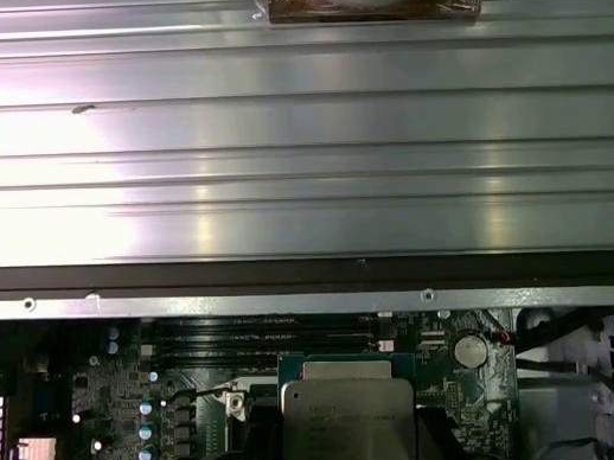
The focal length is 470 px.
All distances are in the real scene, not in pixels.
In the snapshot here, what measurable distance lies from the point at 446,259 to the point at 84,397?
0.260m

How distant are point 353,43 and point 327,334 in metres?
0.218

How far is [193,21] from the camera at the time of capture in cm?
36.5

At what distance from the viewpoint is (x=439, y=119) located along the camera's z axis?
13.75 inches

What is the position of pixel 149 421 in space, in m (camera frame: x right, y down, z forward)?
(-0.100, 0.122, 0.300)

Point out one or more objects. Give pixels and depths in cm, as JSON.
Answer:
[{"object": "cpu", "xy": [346, 435], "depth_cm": 14.8}]

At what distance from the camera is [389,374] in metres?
0.153

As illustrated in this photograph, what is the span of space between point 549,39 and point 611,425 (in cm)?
27.6

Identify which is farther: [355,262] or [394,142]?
[394,142]

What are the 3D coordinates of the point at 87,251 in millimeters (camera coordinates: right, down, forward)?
(-165, 16, 354)

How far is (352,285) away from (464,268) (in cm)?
3.8

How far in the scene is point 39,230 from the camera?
35.6 centimetres

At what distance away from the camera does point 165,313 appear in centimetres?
16.1

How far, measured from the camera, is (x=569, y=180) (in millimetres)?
342

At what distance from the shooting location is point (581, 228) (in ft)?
1.111

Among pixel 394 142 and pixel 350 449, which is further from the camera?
pixel 394 142

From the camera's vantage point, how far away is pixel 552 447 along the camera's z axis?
0.987ft

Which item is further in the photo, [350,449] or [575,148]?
[575,148]
